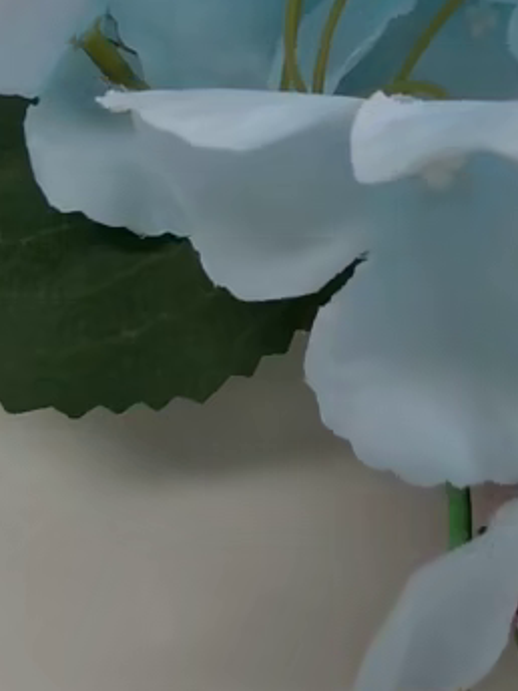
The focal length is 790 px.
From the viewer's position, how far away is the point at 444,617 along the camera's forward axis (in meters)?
0.082

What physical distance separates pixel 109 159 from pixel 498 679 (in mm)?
142

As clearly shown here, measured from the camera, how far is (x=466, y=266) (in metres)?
0.078

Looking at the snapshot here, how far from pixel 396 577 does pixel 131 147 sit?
10.9 centimetres

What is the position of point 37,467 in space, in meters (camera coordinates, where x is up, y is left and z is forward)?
(-0.025, 0.045, 0.161)

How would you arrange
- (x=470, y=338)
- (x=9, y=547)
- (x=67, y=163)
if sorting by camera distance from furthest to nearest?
1. (x=9, y=547)
2. (x=67, y=163)
3. (x=470, y=338)

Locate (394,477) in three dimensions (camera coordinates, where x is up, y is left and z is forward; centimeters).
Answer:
(-2.9, -3.0, 17.0)

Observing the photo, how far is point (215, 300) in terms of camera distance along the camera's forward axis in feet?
0.372

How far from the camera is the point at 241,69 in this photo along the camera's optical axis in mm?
123

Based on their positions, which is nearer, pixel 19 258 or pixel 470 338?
pixel 470 338

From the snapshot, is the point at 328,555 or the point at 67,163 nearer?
the point at 67,163

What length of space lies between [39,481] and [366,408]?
99 mm

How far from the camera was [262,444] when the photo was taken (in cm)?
16.6

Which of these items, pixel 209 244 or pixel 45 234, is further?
pixel 45 234

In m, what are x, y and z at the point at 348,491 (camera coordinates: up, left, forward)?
(-0.032, -0.019, 0.169)

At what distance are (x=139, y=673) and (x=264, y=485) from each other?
0.049 m

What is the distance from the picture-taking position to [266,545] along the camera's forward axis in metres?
0.167

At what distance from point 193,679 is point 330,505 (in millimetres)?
48

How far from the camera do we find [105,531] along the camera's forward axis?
163mm

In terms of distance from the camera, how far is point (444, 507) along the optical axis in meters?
0.171

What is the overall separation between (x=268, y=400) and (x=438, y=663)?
8.8cm

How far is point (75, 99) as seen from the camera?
4.50 inches

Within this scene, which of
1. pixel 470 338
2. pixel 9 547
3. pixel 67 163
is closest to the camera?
pixel 470 338
